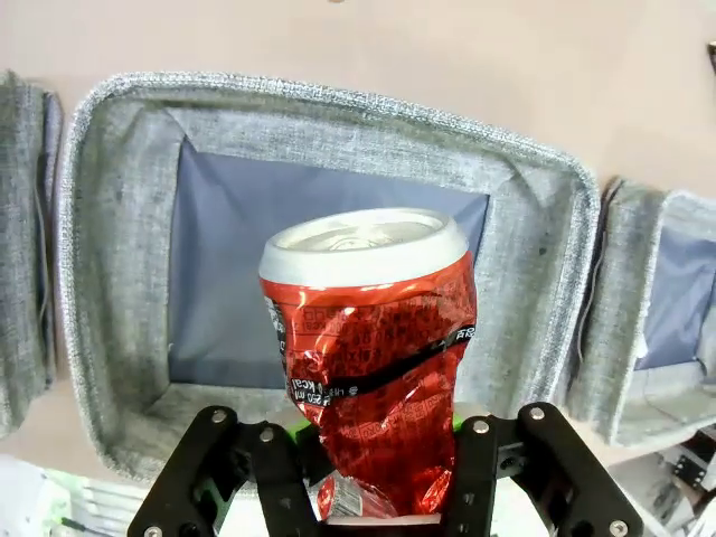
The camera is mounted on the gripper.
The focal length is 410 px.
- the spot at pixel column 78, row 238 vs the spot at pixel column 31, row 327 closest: The spot at pixel column 78, row 238.
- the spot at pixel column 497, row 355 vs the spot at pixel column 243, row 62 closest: The spot at pixel column 243, row 62.
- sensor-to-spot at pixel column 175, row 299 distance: 24.4 centimetres.
